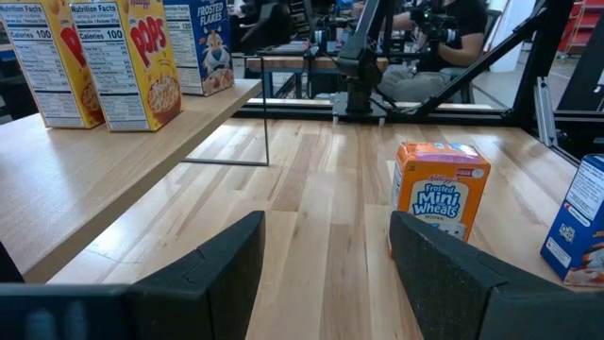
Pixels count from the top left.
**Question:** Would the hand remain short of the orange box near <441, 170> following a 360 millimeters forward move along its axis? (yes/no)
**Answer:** no

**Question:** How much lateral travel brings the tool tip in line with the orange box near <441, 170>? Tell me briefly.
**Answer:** Best guess: 114 millimeters to the right.

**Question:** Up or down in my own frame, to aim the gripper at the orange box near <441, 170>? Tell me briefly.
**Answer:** You'd move down.

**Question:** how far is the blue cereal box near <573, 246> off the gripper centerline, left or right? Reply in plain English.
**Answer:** Roughly 244 millimeters to the right for the blue cereal box near <573, 246>.

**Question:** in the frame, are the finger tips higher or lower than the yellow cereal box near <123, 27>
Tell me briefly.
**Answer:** In the frame, the finger tips appear lower than the yellow cereal box near <123, 27>.

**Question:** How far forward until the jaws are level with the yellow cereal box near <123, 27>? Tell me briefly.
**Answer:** 153 millimeters ahead.

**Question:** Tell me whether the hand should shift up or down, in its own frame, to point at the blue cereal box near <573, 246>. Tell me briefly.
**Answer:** It's down.

